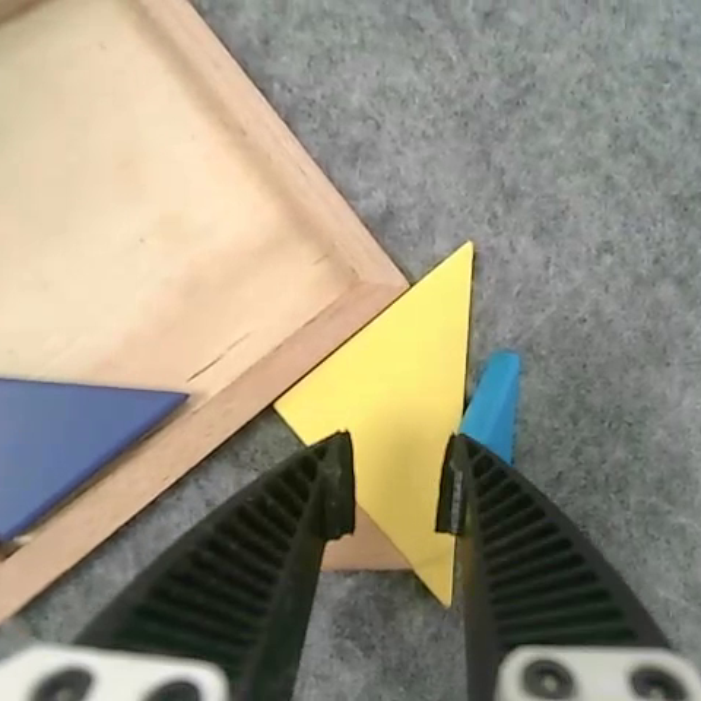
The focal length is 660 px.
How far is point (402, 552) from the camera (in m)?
0.17
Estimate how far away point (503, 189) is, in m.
0.20
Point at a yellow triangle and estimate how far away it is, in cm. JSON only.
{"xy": [390, 387], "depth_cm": 17.0}
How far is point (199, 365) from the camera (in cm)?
16.1
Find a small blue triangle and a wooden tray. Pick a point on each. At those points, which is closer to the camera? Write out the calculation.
Small blue triangle: at (10, 444), depth ≈ 14.1 cm
Wooden tray: at (135, 230), depth ≈ 16.1 cm
Depths: 14.1 < 16.1
Closer: small blue triangle
